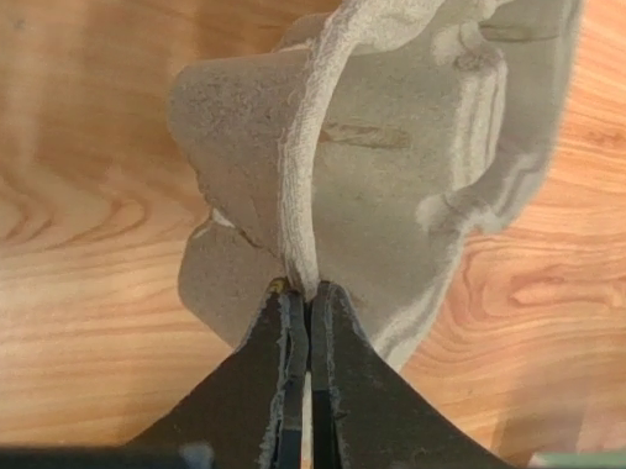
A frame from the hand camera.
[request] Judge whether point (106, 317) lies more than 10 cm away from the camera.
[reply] Yep
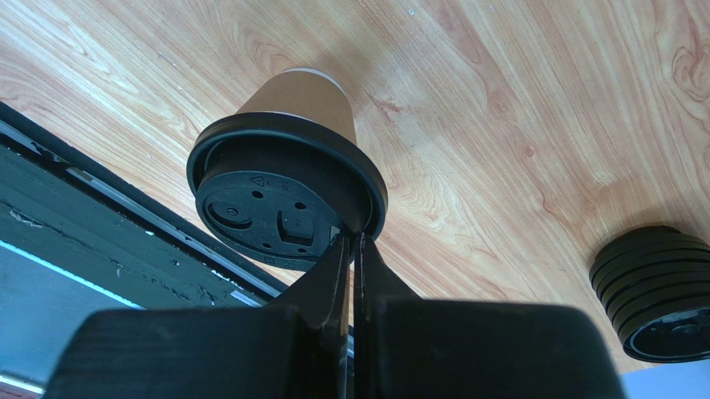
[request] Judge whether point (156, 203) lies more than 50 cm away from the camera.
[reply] Nope
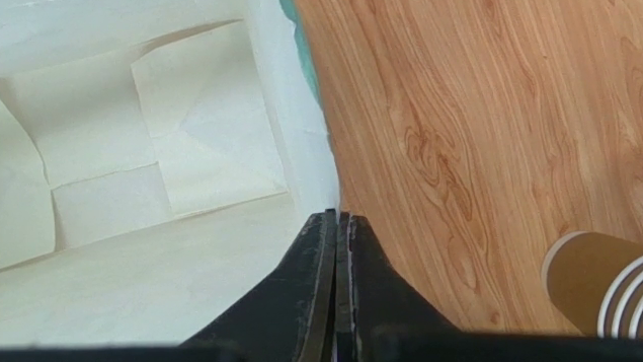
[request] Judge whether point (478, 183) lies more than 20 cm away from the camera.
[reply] Yep
